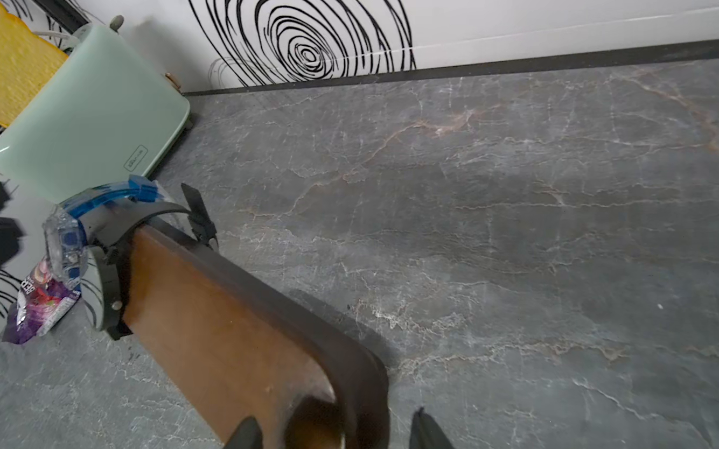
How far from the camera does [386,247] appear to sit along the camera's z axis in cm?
29.7

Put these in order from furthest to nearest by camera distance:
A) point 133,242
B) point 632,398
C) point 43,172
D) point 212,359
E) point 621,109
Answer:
1. point 43,172
2. point 621,109
3. point 632,398
4. point 133,242
5. point 212,359

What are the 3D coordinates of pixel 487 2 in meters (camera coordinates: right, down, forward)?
(0.112, -0.182, 0.327)

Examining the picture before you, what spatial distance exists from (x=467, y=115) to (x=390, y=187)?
0.090 m

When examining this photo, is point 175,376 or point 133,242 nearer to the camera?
point 175,376

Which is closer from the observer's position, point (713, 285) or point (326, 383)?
point (326, 383)

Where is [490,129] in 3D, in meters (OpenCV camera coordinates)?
(0.107, -0.073, 0.308)

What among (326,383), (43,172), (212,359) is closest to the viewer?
(326,383)

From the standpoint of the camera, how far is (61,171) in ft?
1.455

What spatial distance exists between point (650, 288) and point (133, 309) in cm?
26.8

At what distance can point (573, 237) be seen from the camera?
240mm

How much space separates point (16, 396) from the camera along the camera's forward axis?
0.431 meters

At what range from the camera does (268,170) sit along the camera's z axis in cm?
41.6

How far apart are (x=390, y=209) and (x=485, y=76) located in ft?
0.475

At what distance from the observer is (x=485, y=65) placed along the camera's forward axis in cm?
35.7

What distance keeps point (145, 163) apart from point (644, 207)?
56.5 centimetres

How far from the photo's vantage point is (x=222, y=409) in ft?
0.373

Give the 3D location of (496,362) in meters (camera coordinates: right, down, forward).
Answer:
(0.082, 0.078, 0.225)

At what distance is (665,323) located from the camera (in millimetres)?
201

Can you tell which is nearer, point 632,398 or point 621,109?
point 632,398

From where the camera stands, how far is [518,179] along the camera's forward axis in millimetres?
275

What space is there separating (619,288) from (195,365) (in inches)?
8.89
